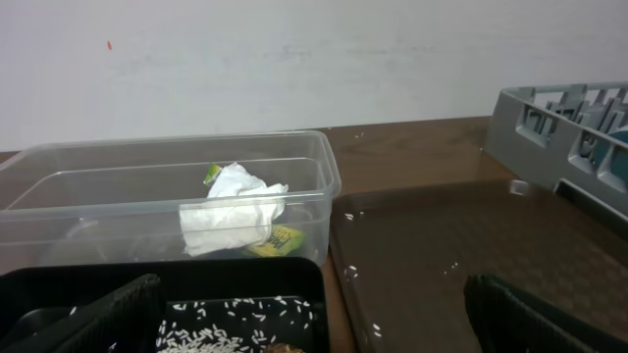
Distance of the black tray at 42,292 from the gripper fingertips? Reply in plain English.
The distance separating the black tray at 42,292 from the fingertips is 0.298 meters.
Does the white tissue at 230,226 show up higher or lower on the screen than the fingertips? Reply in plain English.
The white tissue at 230,226 is higher in the photo.
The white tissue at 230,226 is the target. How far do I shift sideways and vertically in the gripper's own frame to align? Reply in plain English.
To line the gripper up with the white tissue at 230,226 in its own frame, it should move 0.072 meters to the left and 0.085 meters down.
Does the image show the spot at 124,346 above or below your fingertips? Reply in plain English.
In the image, the spot at 124,346 is below the fingertips.
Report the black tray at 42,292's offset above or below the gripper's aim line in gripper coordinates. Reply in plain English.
The TCP, moving up or down in the gripper's frame to center on the black tray at 42,292, needs to go 0.136 meters down.
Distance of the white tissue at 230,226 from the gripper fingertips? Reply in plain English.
The distance separating the white tissue at 230,226 from the fingertips is 0.189 meters.
